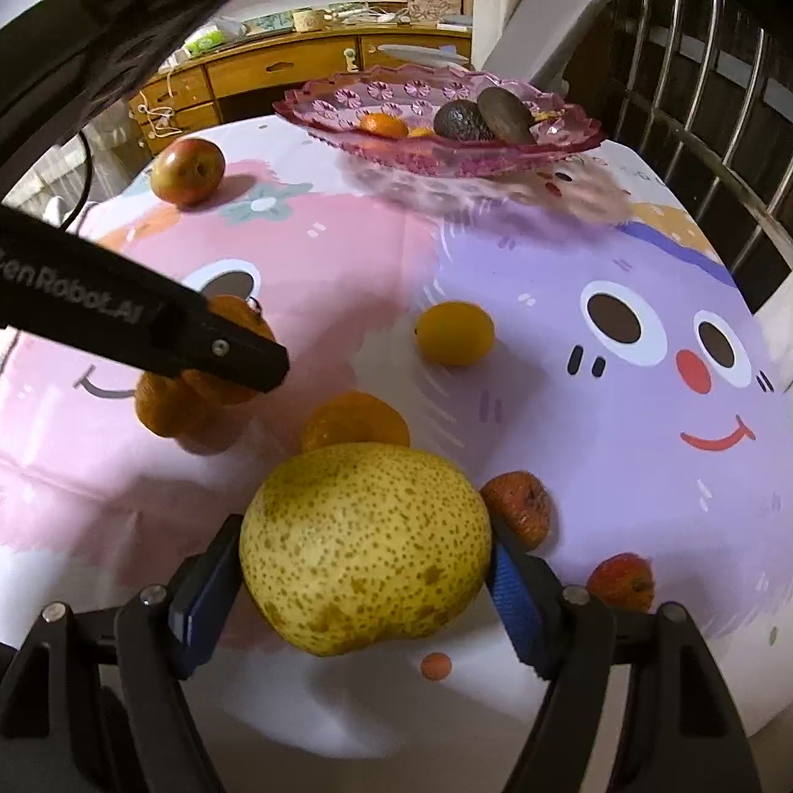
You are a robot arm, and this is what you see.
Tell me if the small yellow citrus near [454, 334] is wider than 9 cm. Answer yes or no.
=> No.
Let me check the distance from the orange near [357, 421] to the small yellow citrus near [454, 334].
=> About 6.3 cm.
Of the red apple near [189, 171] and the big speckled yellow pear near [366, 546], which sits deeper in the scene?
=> The red apple.
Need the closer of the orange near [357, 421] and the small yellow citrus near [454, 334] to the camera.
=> The orange.
